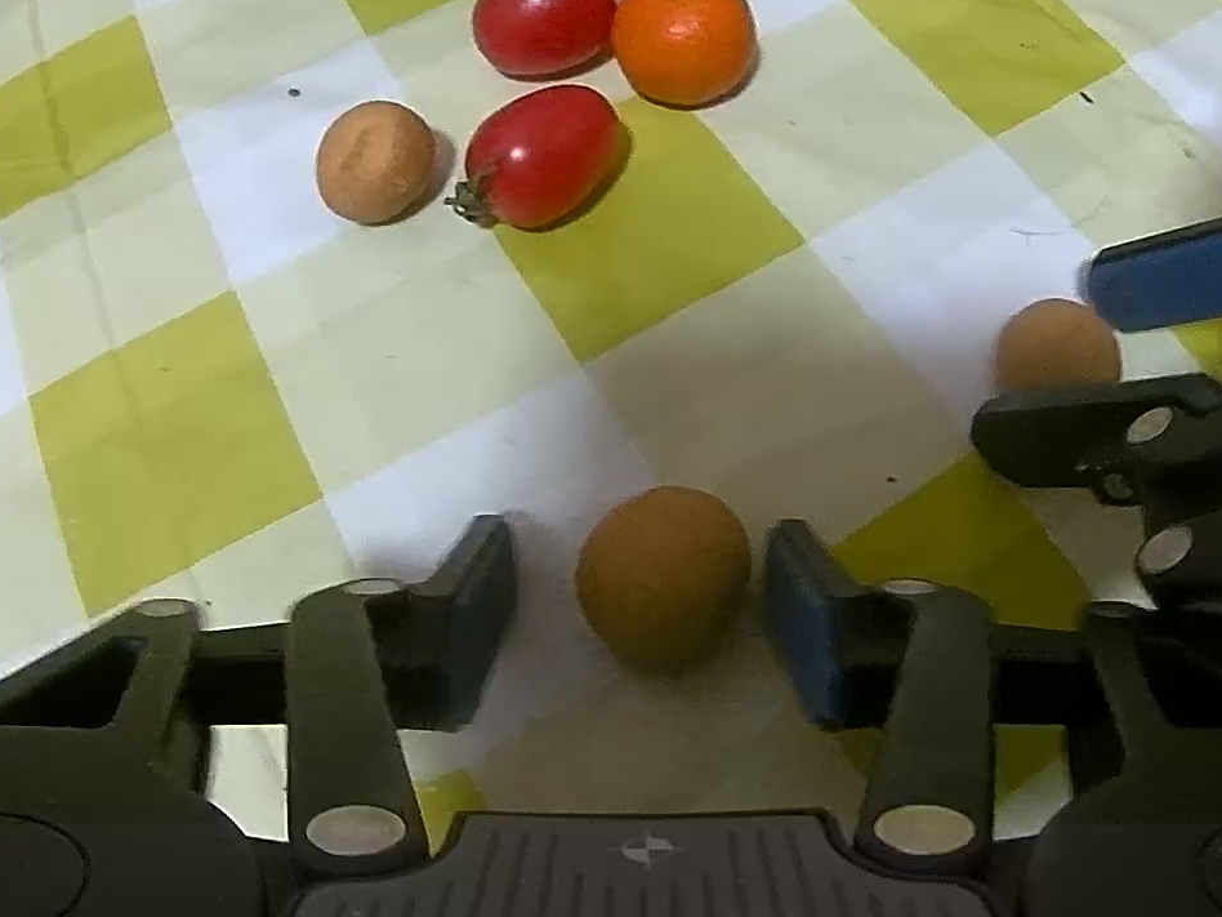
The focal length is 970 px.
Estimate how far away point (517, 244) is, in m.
0.206
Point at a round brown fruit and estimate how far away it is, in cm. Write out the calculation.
Location: (663, 575)
Opposite edges: (602, 643), (733, 512)
Apparent size = √((733 − 602)² + (643 − 512)²) = 185 px
True size ≈ 2.9 cm
Depth = focal length × true size ÷ apparent size = 970 × 2.9 ÷ 185 = 15.2 cm
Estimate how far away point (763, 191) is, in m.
0.213
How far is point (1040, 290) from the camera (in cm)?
19.9
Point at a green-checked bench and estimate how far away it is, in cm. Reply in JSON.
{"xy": [134, 433], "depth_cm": 18.1}
